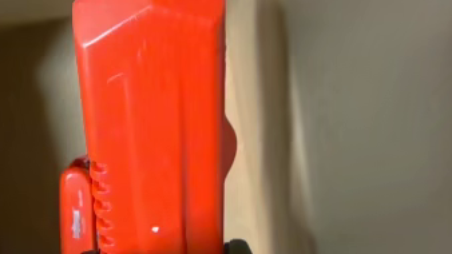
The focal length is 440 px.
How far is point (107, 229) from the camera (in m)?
0.082
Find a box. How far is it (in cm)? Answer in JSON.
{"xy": [368, 114], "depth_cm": 19.1}
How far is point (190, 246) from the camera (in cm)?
8.3
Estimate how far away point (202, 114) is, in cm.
7.5
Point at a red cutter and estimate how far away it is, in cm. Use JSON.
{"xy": [149, 19], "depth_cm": 6.9}
